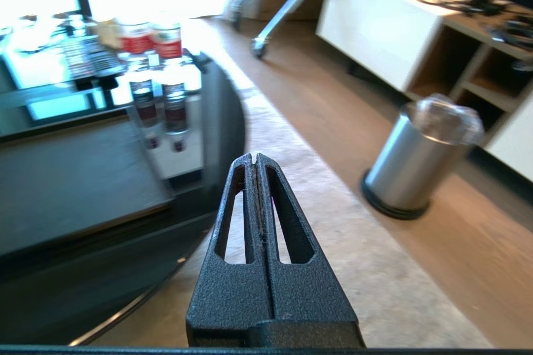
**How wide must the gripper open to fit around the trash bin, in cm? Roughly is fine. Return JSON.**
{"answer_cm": 19}

